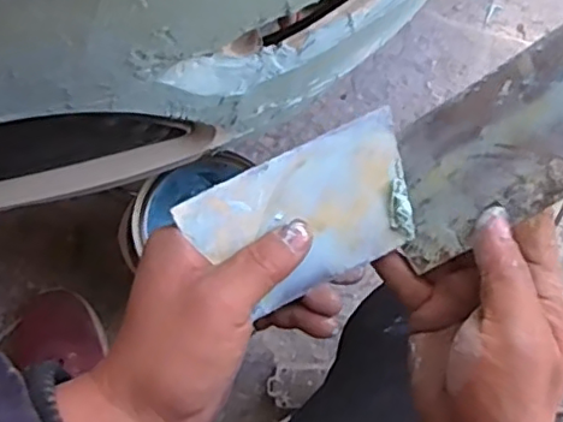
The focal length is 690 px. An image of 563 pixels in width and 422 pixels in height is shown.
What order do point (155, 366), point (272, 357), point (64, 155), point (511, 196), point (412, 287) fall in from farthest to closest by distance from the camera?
point (272, 357) > point (64, 155) > point (412, 287) > point (511, 196) > point (155, 366)

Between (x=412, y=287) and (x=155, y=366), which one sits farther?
(x=412, y=287)

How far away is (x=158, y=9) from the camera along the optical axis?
36.9 centimetres

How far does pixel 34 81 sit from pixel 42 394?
0.176 meters

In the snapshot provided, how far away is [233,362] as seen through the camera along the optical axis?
1.098 ft

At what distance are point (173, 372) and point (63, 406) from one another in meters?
0.059

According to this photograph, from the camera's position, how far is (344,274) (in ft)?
1.255

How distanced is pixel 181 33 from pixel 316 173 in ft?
0.380

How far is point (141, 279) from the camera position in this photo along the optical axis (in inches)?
13.63

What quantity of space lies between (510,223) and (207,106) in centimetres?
23.2

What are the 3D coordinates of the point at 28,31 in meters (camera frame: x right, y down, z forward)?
(-0.131, -0.093, 0.354)

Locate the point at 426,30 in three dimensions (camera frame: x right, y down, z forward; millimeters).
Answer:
(194, -242, 922)

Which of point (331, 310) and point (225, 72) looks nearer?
point (331, 310)

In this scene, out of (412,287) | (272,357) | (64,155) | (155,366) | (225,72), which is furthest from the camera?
(272,357)

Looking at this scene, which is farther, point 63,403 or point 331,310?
point 331,310

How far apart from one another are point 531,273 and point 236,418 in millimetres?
568

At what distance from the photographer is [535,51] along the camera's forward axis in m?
0.344

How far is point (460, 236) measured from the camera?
1.224 ft

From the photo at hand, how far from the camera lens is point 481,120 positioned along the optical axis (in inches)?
14.17

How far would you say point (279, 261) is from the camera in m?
0.355

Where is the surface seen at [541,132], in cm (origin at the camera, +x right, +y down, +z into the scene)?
(13.1, -3.9, 34.7)

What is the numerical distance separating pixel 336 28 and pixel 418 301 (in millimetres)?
220

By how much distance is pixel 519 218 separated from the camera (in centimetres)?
35.7
